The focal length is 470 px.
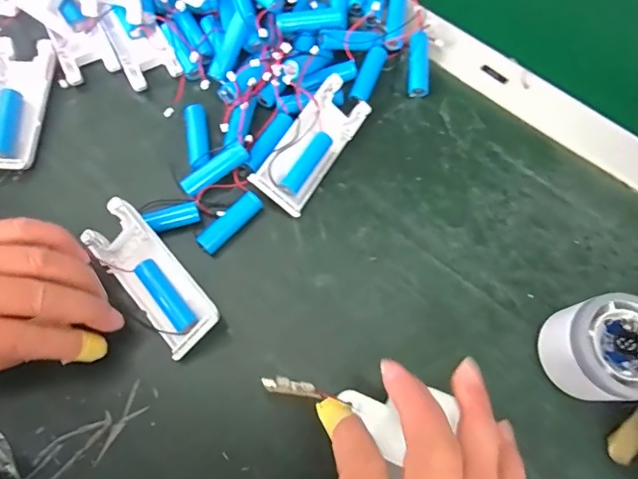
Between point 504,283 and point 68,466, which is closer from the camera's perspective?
point 68,466

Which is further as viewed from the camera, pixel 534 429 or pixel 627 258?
pixel 627 258

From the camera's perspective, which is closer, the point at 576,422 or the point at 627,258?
the point at 576,422

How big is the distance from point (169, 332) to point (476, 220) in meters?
0.225

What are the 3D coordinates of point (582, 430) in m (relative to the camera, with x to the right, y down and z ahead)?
(0.165, 0.120, 0.296)

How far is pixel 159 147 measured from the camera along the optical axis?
0.344 meters

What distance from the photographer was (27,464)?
10.89 inches

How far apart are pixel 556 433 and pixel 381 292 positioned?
0.454 ft

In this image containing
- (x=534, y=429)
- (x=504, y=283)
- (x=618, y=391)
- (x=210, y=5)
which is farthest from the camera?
(x=210, y=5)

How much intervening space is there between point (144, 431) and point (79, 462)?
0.039 metres

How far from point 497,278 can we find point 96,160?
298 mm

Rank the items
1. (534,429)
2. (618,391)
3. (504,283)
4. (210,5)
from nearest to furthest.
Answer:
1. (618,391)
2. (534,429)
3. (504,283)
4. (210,5)

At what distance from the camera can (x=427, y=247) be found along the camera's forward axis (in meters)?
0.333

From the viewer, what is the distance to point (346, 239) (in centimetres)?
33.3

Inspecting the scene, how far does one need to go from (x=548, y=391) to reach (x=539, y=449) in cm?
3.5

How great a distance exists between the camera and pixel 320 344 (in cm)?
30.9

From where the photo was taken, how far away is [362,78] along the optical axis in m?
0.369

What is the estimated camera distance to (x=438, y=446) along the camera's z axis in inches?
7.59

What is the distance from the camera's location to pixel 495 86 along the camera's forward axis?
0.379 m

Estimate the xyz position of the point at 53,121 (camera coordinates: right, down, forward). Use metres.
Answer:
(-0.195, -0.087, 0.347)

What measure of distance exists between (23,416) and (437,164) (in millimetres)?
323

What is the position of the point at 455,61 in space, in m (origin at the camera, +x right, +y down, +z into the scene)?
(0.111, -0.144, 0.383)

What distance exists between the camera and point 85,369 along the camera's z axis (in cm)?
30.0
